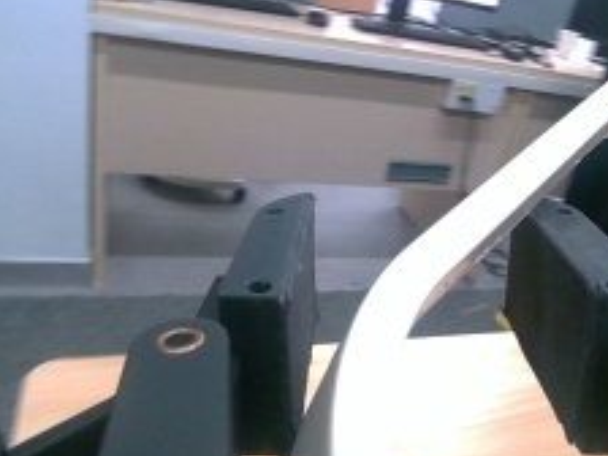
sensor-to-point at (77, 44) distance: 1.31 metres.
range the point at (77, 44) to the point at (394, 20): 0.99 metres.
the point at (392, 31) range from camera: 1.68 metres.
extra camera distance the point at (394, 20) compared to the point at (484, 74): 0.30 metres.
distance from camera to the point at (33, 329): 1.42 metres.
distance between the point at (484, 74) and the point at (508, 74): 0.08 metres.
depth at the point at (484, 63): 1.57 metres.
